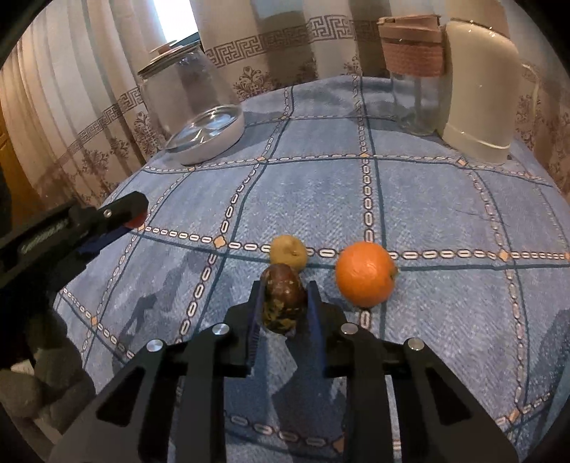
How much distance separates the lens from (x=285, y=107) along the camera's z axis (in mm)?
356

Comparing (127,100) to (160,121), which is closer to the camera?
(160,121)

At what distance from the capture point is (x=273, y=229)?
7.33 inches

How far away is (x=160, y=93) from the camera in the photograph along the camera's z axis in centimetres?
24.9

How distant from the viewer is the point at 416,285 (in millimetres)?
125

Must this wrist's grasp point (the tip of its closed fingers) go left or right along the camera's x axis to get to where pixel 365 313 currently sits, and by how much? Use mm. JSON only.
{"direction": "right", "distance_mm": 51}

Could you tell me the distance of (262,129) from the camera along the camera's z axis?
335 mm

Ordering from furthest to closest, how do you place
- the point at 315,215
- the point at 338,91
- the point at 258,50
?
the point at 258,50
the point at 338,91
the point at 315,215

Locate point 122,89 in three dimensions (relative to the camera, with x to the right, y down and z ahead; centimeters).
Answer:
(-39.9, -35.8, 34.6)

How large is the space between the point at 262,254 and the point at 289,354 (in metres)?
0.08

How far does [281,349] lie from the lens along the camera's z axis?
12.4 centimetres

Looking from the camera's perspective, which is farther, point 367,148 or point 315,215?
point 367,148

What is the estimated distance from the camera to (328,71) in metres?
0.31

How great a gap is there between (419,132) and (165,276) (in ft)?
1.19

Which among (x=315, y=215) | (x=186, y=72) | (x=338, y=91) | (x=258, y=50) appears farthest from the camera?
(x=258, y=50)

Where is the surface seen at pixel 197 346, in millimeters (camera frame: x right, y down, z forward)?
(-29, 38, 63)

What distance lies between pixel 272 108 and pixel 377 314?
1.254ft

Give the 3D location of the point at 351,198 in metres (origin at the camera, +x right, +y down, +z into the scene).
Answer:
(0.060, -0.030, 0.183)

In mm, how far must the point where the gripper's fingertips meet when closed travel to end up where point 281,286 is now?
22

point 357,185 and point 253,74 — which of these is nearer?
point 357,185

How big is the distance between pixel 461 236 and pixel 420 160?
108 millimetres

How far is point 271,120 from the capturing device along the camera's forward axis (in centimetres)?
34.8

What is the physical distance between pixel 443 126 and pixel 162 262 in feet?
1.27

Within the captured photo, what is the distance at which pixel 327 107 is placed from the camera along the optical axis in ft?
1.07

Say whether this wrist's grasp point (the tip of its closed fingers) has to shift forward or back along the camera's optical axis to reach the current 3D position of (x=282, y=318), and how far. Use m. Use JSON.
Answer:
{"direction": "back", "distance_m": 0.022}

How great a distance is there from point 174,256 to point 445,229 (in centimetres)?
24.4

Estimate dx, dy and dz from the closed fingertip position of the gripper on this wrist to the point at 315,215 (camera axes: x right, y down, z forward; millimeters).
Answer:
(26, -51, 53)
